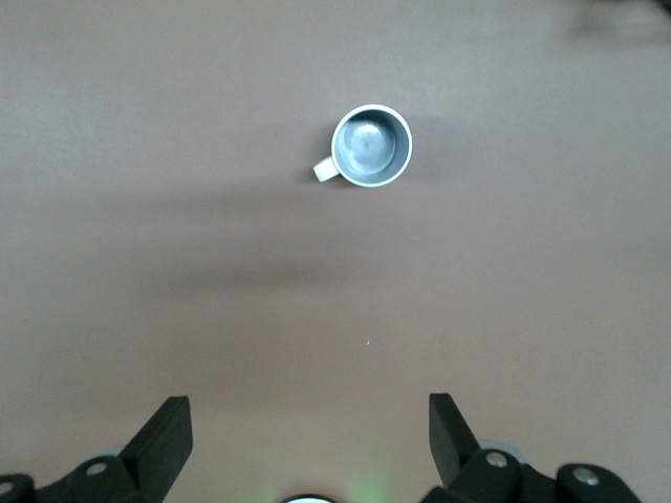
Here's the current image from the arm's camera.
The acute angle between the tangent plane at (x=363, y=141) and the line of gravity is 89°.
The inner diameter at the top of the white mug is 8.0 centimetres.
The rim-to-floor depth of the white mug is 7.9 centimetres.
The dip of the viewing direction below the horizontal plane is 74°.
